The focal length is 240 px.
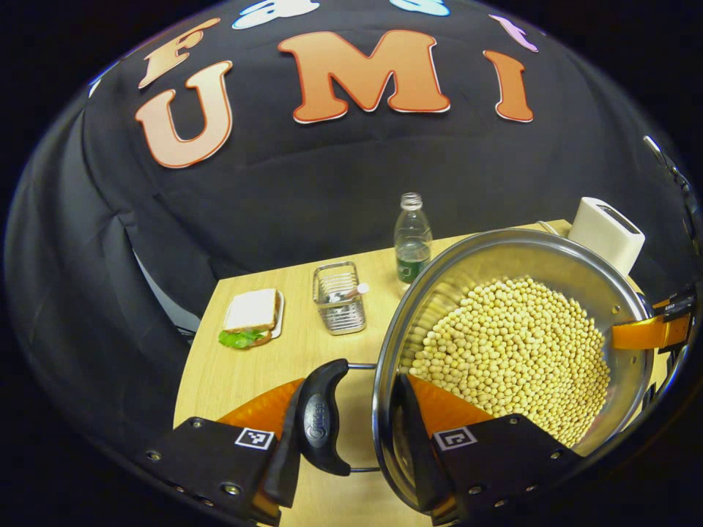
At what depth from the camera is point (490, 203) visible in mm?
571

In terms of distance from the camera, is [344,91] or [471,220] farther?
[471,220]

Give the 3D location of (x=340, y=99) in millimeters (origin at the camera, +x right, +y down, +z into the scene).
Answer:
(-22, -391, 379)

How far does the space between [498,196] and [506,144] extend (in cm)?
18.0

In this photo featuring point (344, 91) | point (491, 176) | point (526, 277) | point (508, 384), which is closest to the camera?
point (508, 384)

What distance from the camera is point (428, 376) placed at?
15.3 centimetres

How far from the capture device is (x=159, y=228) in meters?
0.548

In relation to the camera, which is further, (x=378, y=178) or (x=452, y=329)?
(x=378, y=178)

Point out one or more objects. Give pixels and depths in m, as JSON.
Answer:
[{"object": "polished steel pot", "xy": [512, 256], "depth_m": 0.185}]

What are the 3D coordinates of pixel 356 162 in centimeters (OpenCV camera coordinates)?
(1.1, -26.5, 49.7)

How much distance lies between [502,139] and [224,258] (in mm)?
934

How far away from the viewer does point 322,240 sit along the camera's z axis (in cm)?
64.9

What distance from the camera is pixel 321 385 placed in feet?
0.363

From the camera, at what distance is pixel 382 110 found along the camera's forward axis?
402 mm

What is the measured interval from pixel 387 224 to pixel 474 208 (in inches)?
10.31

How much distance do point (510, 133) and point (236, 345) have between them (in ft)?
2.810

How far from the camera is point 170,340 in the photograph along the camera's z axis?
580 millimetres

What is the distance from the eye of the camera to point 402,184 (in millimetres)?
538
